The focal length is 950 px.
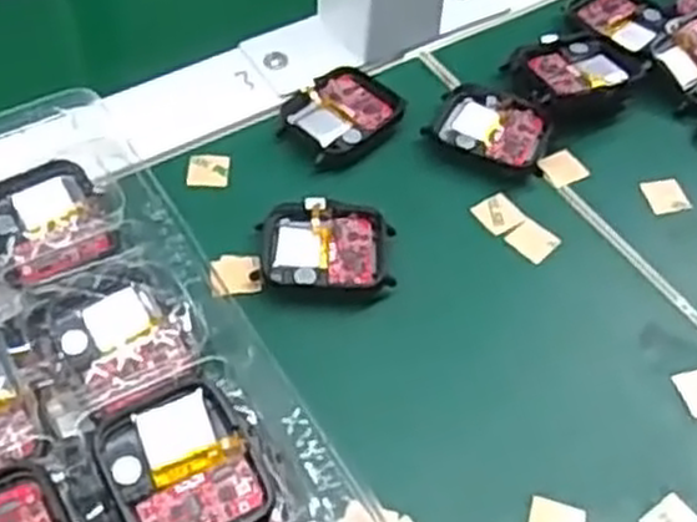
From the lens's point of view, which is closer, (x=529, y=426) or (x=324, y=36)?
(x=529, y=426)

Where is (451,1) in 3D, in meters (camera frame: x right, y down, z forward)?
(0.047, -0.118, 0.427)

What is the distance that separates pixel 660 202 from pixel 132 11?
0.616m

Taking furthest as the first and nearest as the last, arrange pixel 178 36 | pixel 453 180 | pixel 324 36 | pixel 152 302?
pixel 178 36
pixel 324 36
pixel 453 180
pixel 152 302

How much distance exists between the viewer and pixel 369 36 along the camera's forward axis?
38.6 centimetres

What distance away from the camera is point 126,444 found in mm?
249

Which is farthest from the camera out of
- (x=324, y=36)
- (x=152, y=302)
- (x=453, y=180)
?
(x=324, y=36)

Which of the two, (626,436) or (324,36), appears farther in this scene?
(324,36)

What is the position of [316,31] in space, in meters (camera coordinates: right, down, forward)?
(-0.014, -0.101, 0.410)

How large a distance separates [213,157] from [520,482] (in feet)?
0.541

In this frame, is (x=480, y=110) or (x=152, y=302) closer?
(x=152, y=302)

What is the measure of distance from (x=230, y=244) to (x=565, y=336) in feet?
0.398

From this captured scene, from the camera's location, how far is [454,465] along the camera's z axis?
0.295 meters

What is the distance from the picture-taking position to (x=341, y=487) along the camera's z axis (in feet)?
0.815

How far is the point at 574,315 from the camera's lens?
33.1 cm

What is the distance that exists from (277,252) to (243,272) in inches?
0.54

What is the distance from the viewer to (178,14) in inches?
34.15

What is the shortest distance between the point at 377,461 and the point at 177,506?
0.076 m

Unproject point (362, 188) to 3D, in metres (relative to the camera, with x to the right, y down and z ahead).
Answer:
(0.005, -0.027, 0.357)

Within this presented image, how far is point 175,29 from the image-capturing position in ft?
2.872

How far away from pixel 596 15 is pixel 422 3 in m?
0.085

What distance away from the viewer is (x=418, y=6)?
0.392 metres

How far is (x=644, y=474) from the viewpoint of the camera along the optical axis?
29.6 centimetres
